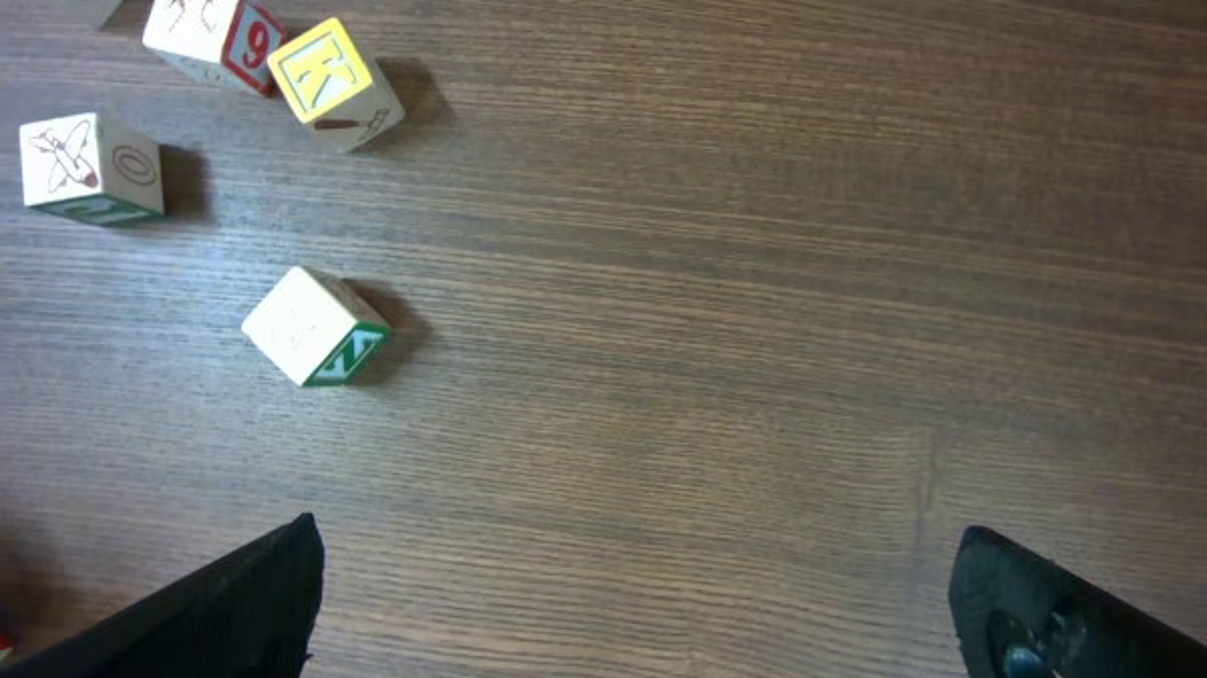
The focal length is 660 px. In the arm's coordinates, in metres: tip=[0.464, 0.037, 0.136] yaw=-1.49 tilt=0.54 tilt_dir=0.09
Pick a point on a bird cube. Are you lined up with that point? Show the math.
Bird cube: pixel (91, 161)
Spot straight below the gripper: (640, 457)
Offset right in the picture ≈ -0.193 m
Offset up in the picture ≈ 0.102 m
Picture right, in the arm's axes = (cos(yaw), sin(yaw)) = (cos(-1.49), sin(-1.49)) = (0.081, -0.997)
Picture up, in the arm's axes = (-sin(yaw), cos(yaw)) = (0.997, 0.081)
Move = offset right × picture right + offset up × picture up = -0.193 × (0.081, -0.997) + 0.102 × (0.997, 0.081) = (0.086, 0.201) m
Goal = tip + move = (0.464, 0.037) + (0.086, 0.201) = (0.550, 0.238) m
Length of the move = √(0.086² + 0.201²) = 0.219 m
Lined up (within 0.02 m)? 0.219 ≥ 0.02, so no
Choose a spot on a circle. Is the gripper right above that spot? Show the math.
Circle: pixel (131, 161)
Spot straight below the gripper: (640, 457)
Offset right in the picture ≈ -0.191 m
Offset up in the picture ≈ 0.108 m
Picture right, in the arm's axes = (cos(yaw), sin(yaw)) = (cos(-1.49), sin(-1.49)) = (0.081, -0.997)
Picture up, in the arm's axes = (-sin(yaw), cos(yaw)) = (0.997, 0.081)
Move = offset right × picture right + offset up × picture up = -0.191 × (0.081, -0.997) + 0.108 × (0.997, 0.081) = (0.092, 0.199) m
Goal = tip + move = (0.464, 0.037) + (0.092, 0.199) = (0.556, 0.236) m
Length of the move = √(0.092² + 0.199²) = 0.219 m
Lined up (within 0.02 m)? 0.219 ≥ 0.02, so no
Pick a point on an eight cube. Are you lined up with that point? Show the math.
Eight cube: pixel (314, 328)
Spot straight below the gripper: (640, 457)
Offset right in the picture ≈ -0.109 m
Offset up in the picture ≈ 0.044 m
Picture right, in the arm's axes = (cos(yaw), sin(yaw)) = (cos(-1.49), sin(-1.49)) = (0.081, -0.997)
Picture up, in the arm's axes = (-sin(yaw), cos(yaw)) = (0.997, 0.081)
Move = offset right × picture right + offset up × picture up = -0.109 × (0.081, -0.997) + 0.044 × (0.997, 0.081) = (0.035, 0.112) m
Goal = tip + move = (0.464, 0.037) + (0.035, 0.112) = (0.499, 0.149) m
Length of the move = √(0.035² + 0.112²) = 0.117 m
Lined up (within 0.02 m)? 0.117 ≥ 0.02, so no
